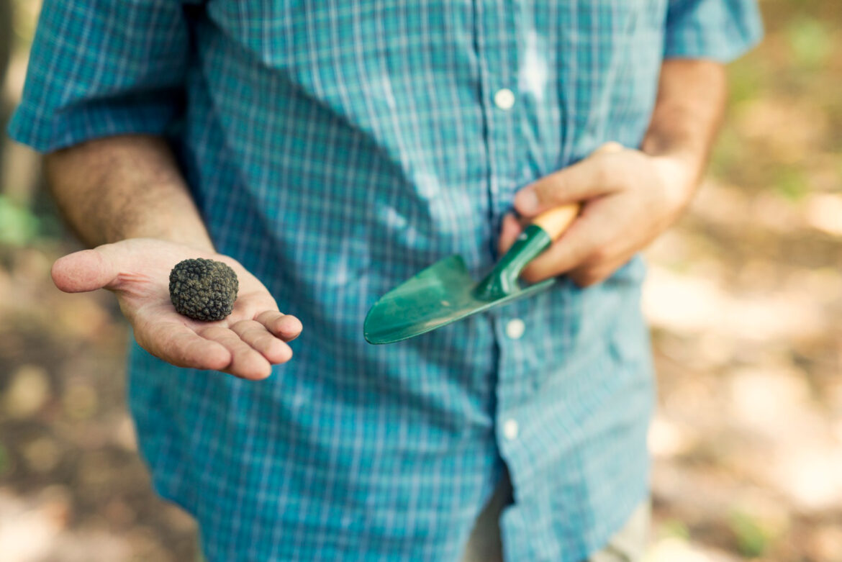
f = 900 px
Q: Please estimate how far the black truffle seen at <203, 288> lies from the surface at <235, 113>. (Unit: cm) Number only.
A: 17.3
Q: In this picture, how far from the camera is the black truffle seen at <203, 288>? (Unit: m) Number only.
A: 0.581
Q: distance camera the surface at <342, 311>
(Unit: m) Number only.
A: 0.691
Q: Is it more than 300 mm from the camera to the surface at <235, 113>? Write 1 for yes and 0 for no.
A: 1
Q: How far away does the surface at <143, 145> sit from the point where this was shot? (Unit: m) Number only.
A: 0.719
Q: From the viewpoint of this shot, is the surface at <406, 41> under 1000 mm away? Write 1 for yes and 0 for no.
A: 1
